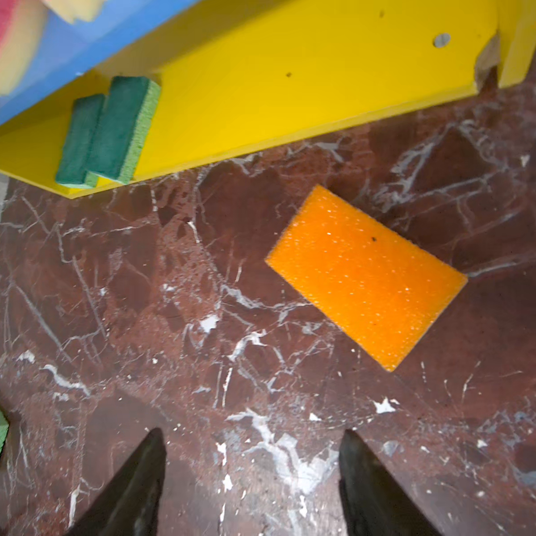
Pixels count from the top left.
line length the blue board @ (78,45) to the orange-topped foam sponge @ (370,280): 23 cm
